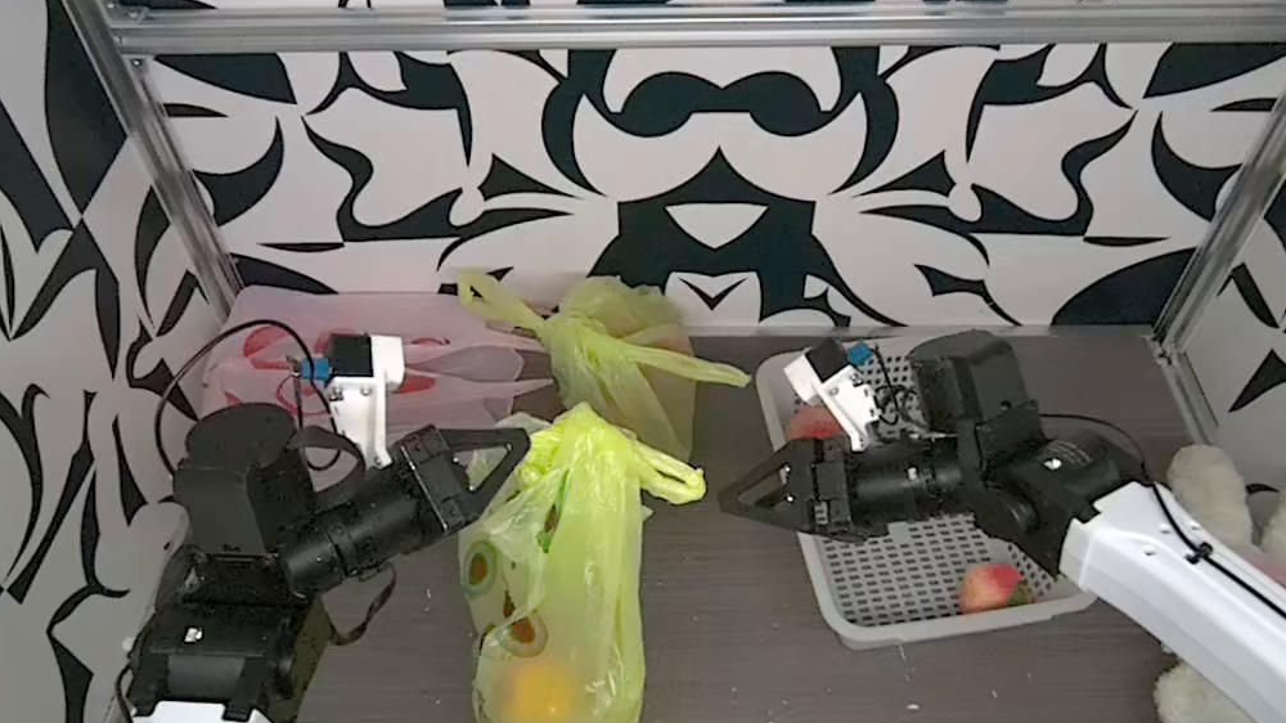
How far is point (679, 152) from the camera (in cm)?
108.0
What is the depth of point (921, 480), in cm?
66.3
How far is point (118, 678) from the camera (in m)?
0.496
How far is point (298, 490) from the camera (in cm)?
54.2
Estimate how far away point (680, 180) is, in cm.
110.1
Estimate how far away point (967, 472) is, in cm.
62.1
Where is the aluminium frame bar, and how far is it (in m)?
(862, 25), 0.943 m
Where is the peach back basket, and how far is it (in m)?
(985, 587), 0.930 m
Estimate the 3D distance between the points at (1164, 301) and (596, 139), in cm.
75.4
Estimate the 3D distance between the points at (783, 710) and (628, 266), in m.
0.555
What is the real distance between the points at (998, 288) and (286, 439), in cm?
96.2
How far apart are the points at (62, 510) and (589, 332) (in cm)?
52.3
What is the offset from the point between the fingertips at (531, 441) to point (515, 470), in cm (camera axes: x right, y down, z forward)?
-0.9, 1.9, -1.3
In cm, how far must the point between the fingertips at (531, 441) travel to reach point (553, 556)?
8.2
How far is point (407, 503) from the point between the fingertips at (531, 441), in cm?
10.8
